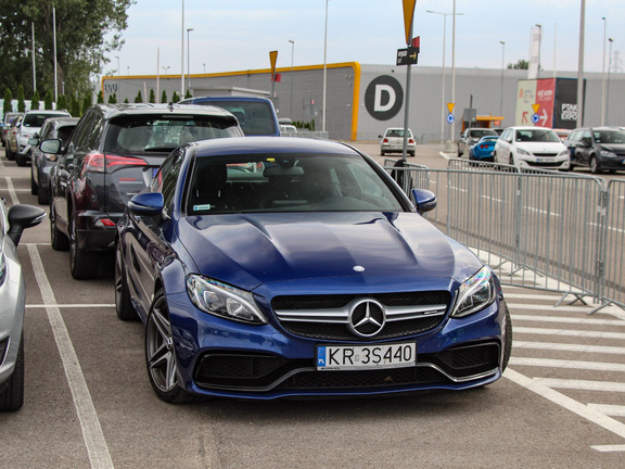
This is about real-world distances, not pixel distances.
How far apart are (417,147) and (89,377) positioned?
2461 inches

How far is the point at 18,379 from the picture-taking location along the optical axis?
4849mm

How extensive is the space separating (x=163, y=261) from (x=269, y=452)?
156 centimetres

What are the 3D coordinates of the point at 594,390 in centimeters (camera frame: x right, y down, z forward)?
(175, 97, 570)

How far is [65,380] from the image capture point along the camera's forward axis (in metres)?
5.57

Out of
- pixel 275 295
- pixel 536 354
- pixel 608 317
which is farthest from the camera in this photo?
pixel 608 317

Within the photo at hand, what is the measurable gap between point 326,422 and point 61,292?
4.63m

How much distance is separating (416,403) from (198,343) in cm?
134

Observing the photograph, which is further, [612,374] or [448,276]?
[612,374]

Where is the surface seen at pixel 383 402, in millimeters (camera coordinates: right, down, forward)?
(403, 950, 5184)

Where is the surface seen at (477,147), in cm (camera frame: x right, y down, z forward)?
(768, -405, 4248)

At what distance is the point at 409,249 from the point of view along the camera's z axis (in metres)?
5.14

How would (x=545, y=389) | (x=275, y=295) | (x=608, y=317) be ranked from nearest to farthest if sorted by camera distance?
(x=275, y=295)
(x=545, y=389)
(x=608, y=317)

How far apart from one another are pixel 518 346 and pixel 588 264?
2.06 meters

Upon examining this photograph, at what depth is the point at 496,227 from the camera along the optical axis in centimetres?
1028

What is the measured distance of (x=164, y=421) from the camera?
4.80 meters

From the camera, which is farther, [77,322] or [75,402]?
[77,322]

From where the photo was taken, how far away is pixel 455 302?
15.9 ft

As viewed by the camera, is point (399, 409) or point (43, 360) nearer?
point (399, 409)

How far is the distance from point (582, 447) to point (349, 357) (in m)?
1.22

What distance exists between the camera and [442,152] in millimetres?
57580

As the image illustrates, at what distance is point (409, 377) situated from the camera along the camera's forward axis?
15.7 feet

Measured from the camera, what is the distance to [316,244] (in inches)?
201
